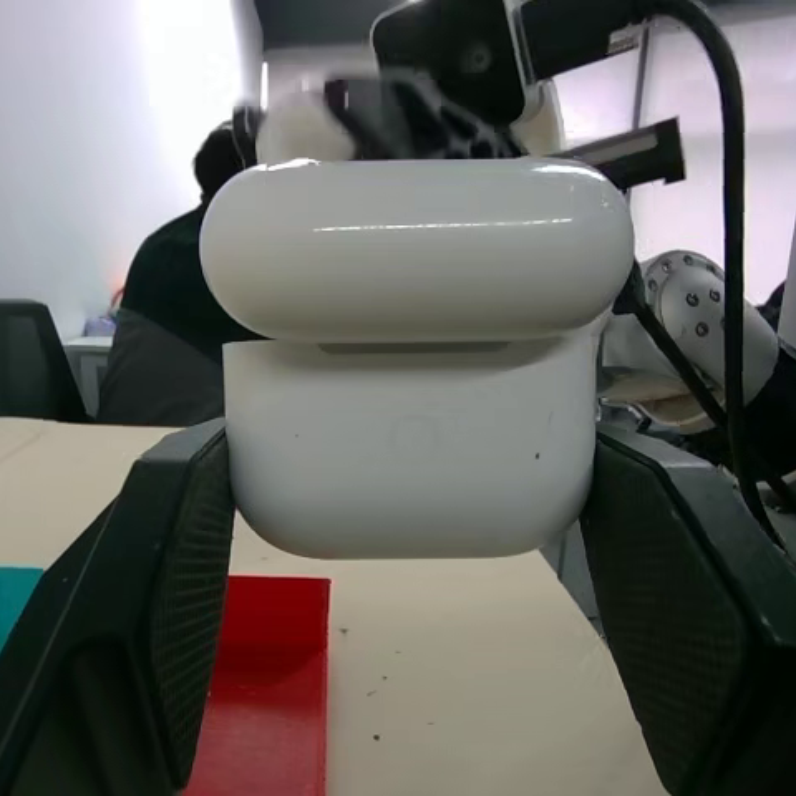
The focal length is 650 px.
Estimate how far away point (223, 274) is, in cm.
7.6
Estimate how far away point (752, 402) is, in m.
0.272
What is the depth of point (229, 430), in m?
0.089
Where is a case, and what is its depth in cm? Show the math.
Position in the image: (412, 398)
Edge pixels: (415, 162), (418, 558)
Apparent size = sqrt((418 - 415)^2 + (558 - 162)^2) = 396 px
Actual size ≈ 5.0 cm
Depth = focal length * actual size / apparent size = 650 * 5.0 / 396 = 8.2 cm
